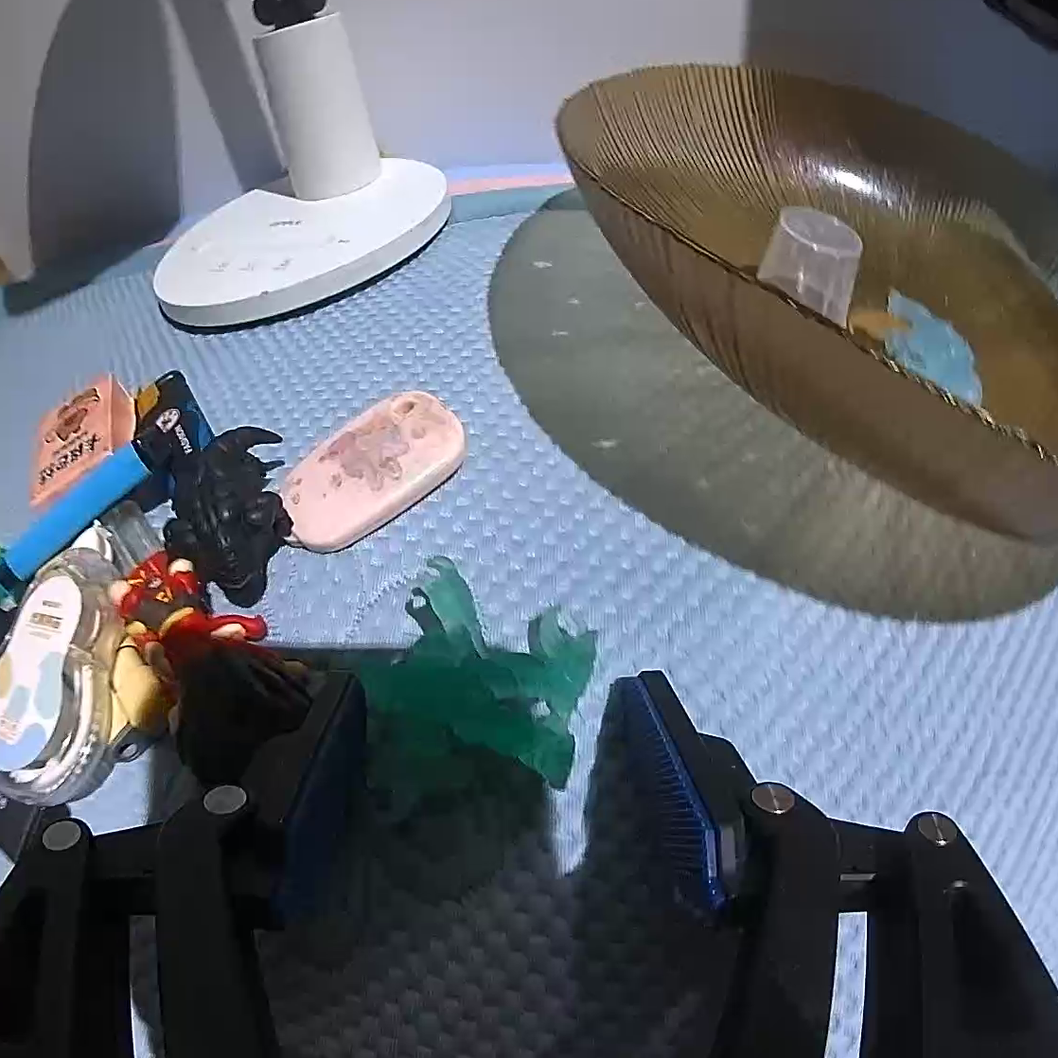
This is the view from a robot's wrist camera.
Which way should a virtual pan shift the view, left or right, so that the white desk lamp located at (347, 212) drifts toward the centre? Left.
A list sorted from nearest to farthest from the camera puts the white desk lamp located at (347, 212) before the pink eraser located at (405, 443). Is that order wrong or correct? Wrong.
